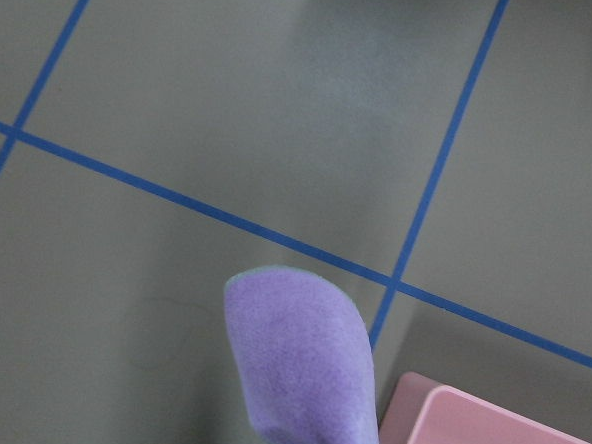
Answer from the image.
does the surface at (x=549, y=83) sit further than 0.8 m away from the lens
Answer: No
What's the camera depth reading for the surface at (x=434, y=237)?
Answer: 0.464 m
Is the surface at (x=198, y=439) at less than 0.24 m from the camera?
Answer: No
